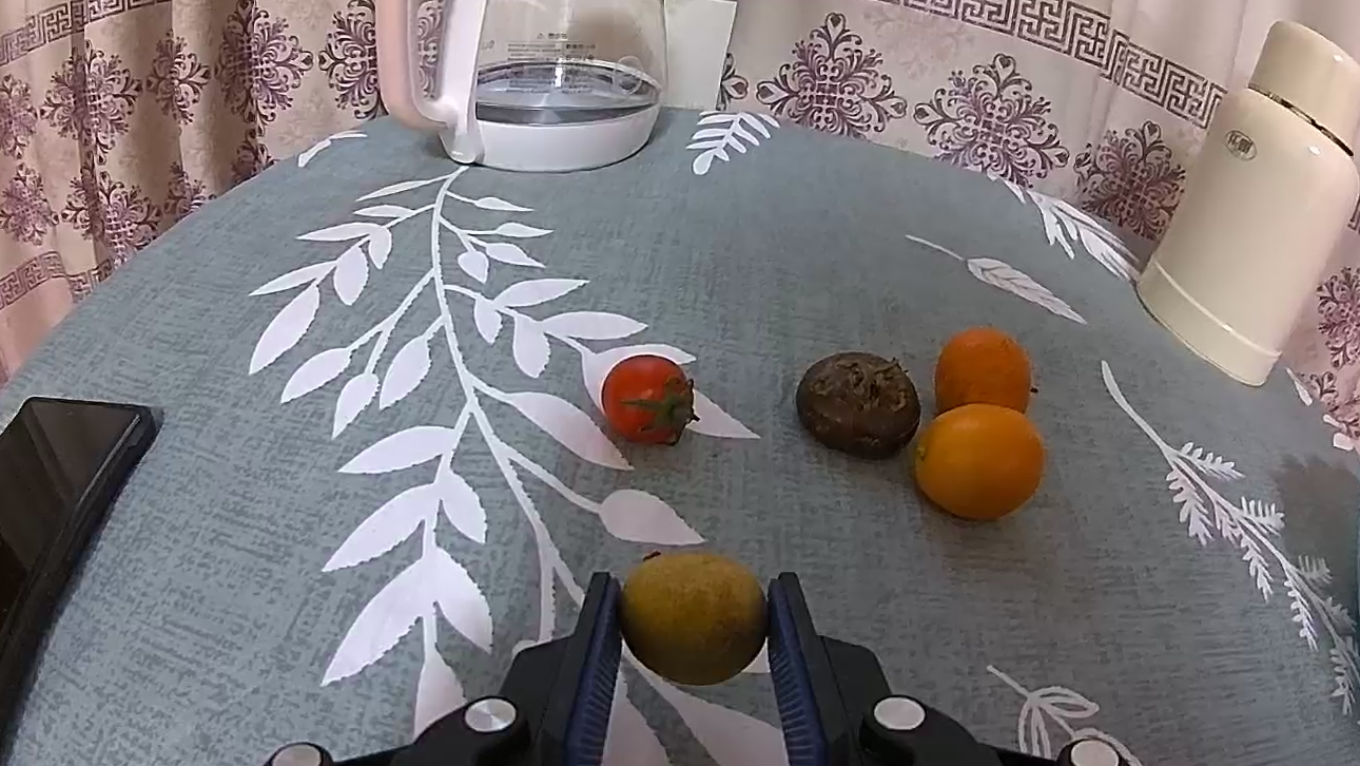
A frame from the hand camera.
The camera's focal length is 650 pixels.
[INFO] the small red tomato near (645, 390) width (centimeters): 2.7
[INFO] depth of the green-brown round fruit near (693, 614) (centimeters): 10.9
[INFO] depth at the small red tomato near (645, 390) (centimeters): 18.8
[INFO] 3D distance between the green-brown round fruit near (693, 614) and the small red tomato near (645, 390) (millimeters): 91
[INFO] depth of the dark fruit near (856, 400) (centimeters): 20.1
